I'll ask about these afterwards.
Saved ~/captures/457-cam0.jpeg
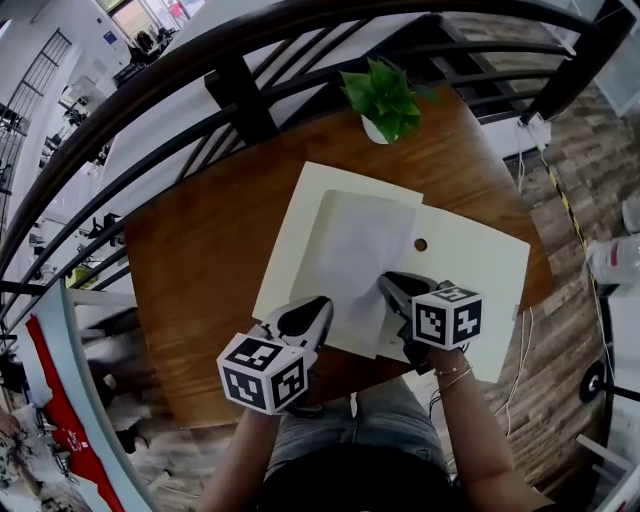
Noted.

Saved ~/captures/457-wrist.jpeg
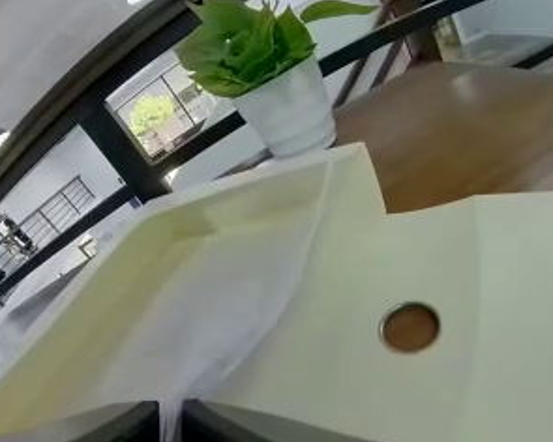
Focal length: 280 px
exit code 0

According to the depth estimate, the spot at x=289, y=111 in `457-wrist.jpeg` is 29.8 centimeters from the camera.
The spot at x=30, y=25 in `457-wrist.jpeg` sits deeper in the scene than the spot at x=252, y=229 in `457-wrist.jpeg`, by 241.5 centimeters.
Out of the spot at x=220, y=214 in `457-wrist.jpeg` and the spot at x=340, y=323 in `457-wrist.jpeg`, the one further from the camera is the spot at x=220, y=214 in `457-wrist.jpeg`.
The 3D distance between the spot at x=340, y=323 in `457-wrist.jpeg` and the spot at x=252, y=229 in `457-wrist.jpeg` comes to 10.8 centimeters.
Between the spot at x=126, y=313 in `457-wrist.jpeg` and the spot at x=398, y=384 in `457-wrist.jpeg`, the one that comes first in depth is the spot at x=398, y=384 in `457-wrist.jpeg`.
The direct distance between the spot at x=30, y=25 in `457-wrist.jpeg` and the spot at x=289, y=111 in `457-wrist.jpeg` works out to 479.6 centimeters.
